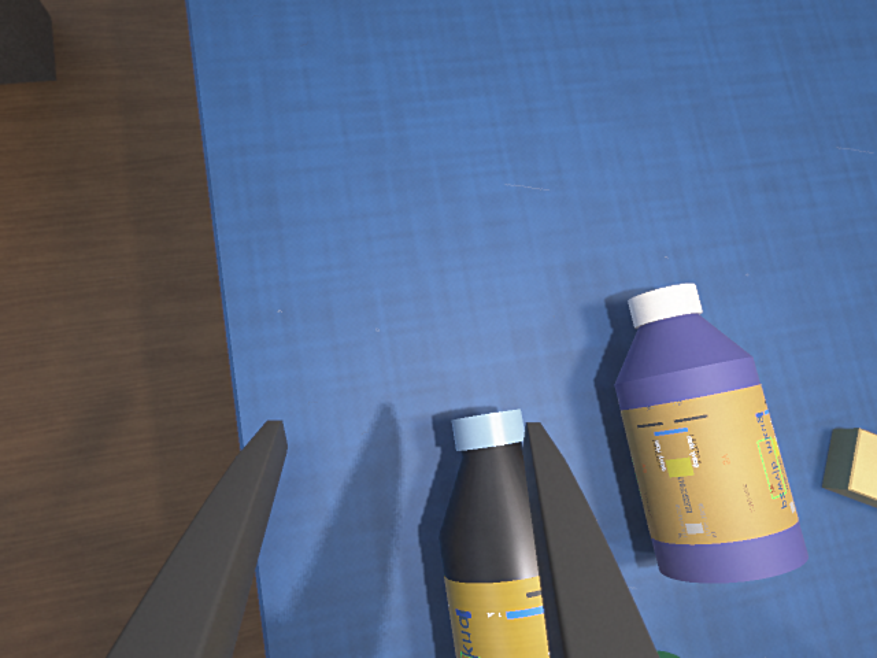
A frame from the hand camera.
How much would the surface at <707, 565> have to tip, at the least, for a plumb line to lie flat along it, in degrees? 42
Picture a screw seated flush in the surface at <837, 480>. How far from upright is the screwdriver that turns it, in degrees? 90
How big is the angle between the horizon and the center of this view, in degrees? 76
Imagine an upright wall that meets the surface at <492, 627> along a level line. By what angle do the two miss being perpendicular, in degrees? 35
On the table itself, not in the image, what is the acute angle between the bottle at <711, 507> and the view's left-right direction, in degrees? 79
